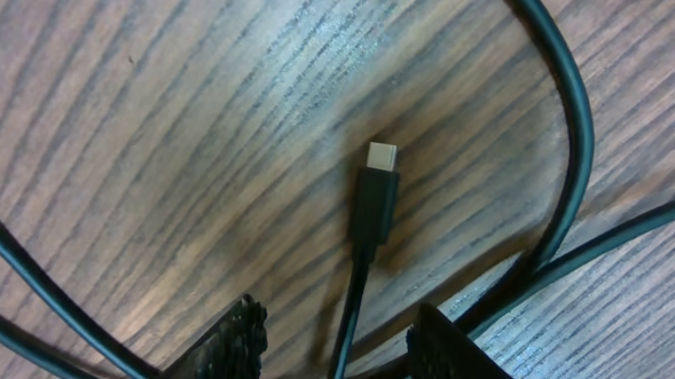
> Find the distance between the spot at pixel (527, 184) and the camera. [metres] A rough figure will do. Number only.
0.10
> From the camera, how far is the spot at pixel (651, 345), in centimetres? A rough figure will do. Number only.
11
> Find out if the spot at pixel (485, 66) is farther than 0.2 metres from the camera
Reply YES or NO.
NO
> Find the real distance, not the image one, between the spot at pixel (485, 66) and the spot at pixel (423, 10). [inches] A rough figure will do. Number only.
1
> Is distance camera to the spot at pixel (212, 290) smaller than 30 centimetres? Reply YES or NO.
YES
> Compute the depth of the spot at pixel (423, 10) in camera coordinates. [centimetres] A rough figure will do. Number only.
10
